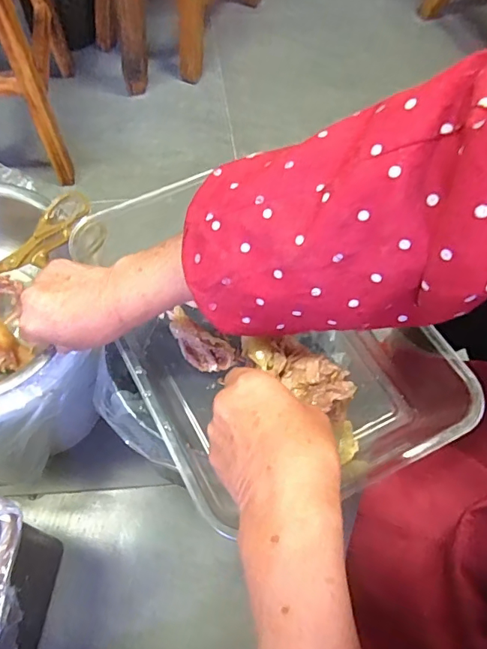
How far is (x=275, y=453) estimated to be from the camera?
259 mm

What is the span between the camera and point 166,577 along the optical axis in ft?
2.110

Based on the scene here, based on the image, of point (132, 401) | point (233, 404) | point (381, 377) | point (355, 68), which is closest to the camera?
point (233, 404)

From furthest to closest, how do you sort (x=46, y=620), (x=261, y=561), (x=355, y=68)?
(x=355, y=68)
(x=46, y=620)
(x=261, y=561)

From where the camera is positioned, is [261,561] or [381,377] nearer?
[261,561]

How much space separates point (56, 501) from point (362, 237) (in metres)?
0.617

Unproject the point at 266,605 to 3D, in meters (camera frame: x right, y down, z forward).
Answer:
(0.009, 0.138, 0.218)

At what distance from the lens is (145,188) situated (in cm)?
102.0

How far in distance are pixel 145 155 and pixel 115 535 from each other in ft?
2.562

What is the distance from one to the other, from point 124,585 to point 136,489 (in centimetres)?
14.1

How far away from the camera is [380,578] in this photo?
474 mm

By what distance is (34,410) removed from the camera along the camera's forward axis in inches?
18.16

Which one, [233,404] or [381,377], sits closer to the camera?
[233,404]

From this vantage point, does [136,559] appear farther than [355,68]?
No

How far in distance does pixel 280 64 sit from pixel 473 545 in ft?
3.671

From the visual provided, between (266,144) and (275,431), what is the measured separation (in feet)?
3.093

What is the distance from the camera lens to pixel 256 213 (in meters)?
0.304

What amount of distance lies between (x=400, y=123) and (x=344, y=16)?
1.213 m

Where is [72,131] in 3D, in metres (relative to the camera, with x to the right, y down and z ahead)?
(-0.381, -0.413, 1.002)

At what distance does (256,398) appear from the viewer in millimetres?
288

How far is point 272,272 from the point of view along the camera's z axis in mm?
312

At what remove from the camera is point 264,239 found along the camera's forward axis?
0.305 metres

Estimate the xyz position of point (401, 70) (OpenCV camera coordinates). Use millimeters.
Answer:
(338, -573, 1223)
